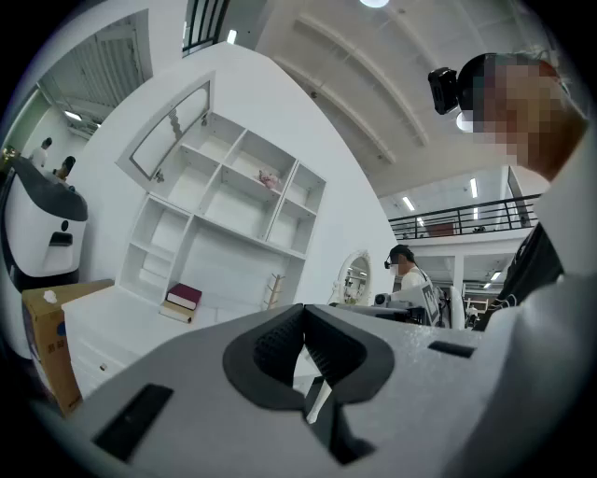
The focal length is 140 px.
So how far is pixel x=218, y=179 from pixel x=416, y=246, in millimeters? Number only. 4262
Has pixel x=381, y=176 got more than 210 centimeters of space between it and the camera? Yes.
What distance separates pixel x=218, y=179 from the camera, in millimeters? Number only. 752
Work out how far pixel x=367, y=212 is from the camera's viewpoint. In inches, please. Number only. 64.6
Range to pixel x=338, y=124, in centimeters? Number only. 372.2
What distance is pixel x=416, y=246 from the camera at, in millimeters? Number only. 3076
